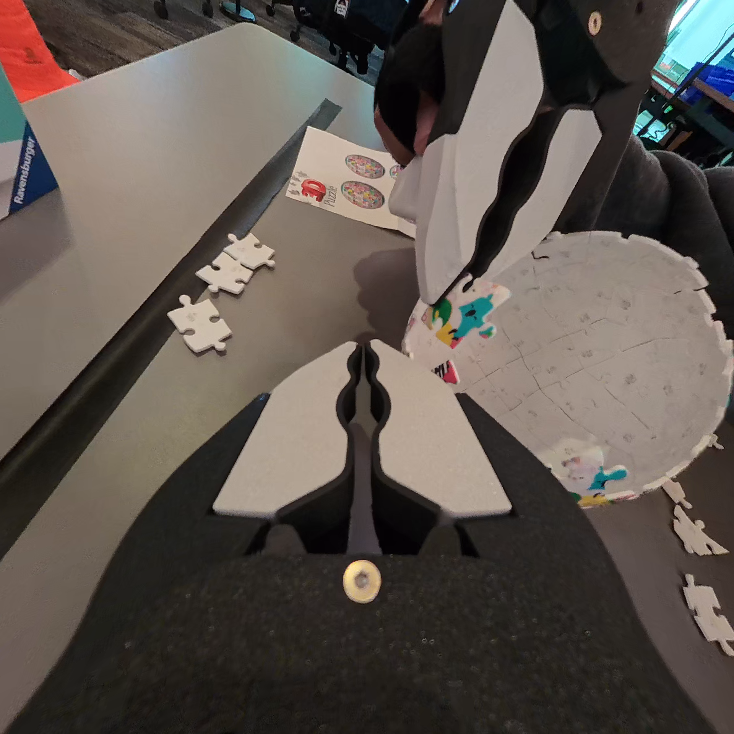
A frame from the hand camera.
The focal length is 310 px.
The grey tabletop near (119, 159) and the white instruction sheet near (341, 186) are 18.0 cm apart.
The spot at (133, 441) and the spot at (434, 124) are 17.9 cm apart.
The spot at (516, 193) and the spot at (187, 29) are 284.8 cm apart.
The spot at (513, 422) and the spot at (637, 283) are 7.8 cm apart.
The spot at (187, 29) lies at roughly 184.8 cm from the camera.
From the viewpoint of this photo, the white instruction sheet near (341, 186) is 30.9 cm away.
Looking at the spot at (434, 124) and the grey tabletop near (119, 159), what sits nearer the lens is the spot at (434, 124).
